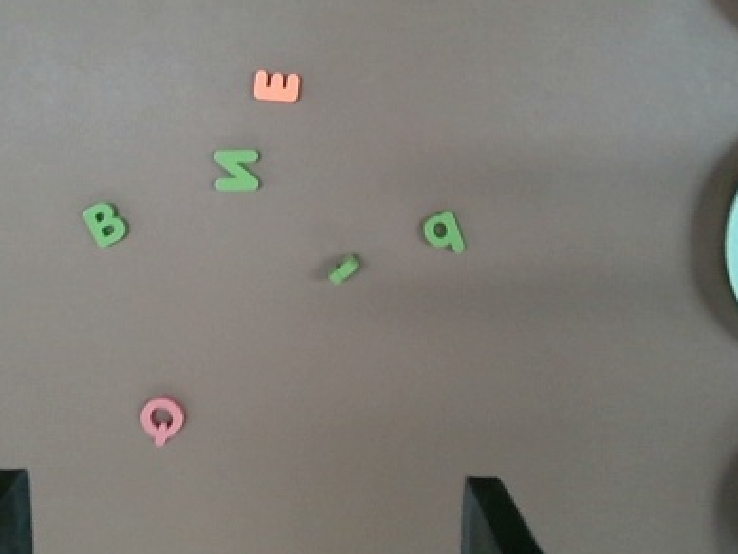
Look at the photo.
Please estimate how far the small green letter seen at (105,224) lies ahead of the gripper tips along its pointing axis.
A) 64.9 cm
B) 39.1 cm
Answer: B)
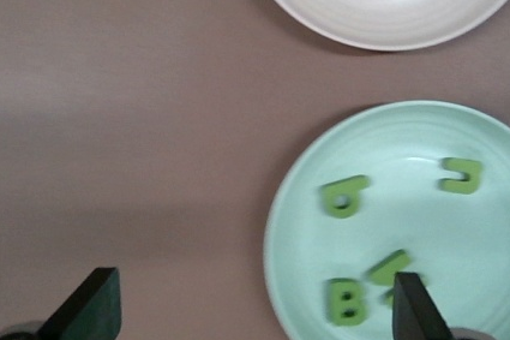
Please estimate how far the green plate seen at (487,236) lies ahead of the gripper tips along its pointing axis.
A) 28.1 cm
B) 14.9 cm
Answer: B)
